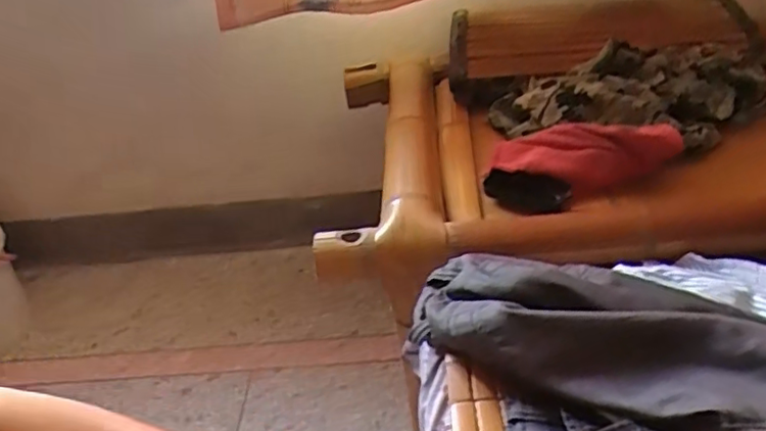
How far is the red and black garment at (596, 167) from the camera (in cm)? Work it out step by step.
Opposite edges: (483, 189), (679, 132)
True span ≈ 27.2 cm
Span in the image = √((679 − 483)² + (189 − 132)²) = 204 px
Focal length ≈ 660 px
Distance = focal length × true span ÷ span in the image = 660 × 27.2 ÷ 204 = 88.0 cm
